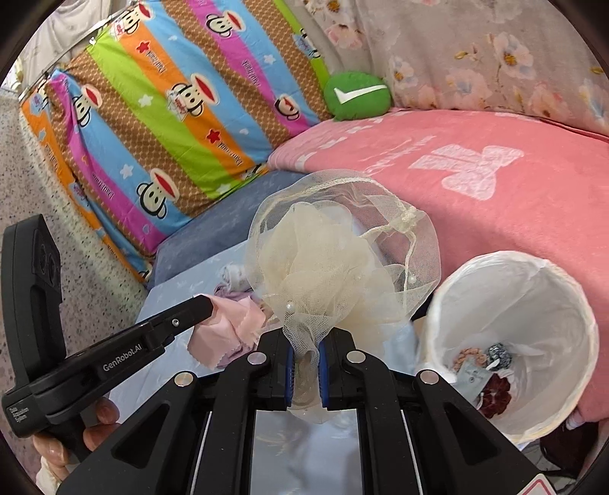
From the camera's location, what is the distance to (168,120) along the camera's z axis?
0.74 metres

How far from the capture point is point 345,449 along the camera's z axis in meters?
0.18

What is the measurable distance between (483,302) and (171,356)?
0.57m

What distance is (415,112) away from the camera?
82.4cm

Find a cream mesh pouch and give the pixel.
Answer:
[334,262]

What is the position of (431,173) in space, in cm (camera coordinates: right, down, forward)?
(25.0, -16.6, 40.2)

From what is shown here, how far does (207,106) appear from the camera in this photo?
0.80 metres

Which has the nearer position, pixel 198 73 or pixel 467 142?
pixel 467 142

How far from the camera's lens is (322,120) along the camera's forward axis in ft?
3.67

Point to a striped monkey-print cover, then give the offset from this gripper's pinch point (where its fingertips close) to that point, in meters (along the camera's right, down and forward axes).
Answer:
[152, 114], offset (-0.639, -0.622, 0.560)

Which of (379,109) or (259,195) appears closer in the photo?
(259,195)

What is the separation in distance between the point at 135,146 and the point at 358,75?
1.14 meters

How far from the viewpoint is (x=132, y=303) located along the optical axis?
0.83 meters

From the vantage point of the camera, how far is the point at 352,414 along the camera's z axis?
207 millimetres

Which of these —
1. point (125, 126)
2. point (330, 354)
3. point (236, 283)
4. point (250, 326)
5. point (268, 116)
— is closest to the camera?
point (330, 354)

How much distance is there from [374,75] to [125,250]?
1.52 meters

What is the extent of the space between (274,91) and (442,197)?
3.191ft

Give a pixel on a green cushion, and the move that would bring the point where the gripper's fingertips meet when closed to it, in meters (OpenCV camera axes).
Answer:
(357, 94), offset (0.258, -0.854, 0.842)

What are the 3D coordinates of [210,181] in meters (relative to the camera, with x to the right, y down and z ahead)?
(-0.436, -0.341, 0.971)

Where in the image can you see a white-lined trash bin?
(510, 305)

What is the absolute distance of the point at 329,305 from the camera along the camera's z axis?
0.298ft
